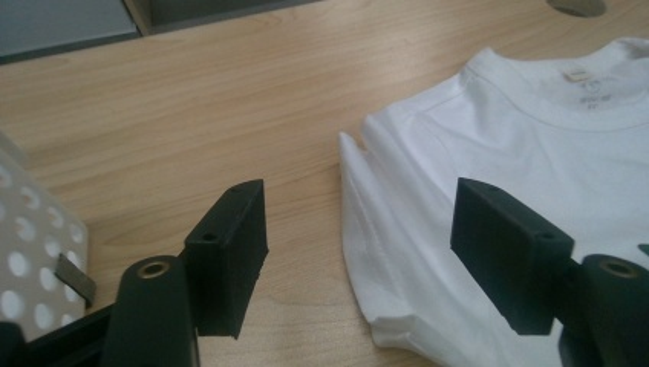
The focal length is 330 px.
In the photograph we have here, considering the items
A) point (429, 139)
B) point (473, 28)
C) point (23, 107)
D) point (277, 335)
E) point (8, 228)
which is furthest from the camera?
point (473, 28)

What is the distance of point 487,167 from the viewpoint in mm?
191

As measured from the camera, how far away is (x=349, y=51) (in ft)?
0.835

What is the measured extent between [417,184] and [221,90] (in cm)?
14.7

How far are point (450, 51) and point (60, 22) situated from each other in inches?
51.32

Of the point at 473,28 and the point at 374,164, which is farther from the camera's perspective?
the point at 473,28

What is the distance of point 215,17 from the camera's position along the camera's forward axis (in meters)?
1.301

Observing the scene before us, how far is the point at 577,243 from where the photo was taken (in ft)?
0.537

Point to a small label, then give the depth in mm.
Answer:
(577, 77), 234 mm

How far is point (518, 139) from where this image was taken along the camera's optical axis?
20.2cm

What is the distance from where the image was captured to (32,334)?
11.0 cm

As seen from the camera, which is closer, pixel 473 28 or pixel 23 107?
pixel 23 107

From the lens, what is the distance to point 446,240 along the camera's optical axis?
16.6cm

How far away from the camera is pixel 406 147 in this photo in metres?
0.197

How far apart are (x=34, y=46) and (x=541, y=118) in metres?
1.447

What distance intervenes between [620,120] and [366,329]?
0.211m

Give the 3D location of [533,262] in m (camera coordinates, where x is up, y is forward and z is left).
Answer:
(-0.016, 0.067, -0.042)

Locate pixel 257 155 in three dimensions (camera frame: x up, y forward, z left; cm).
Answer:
(1.7, 19.8, 4.0)
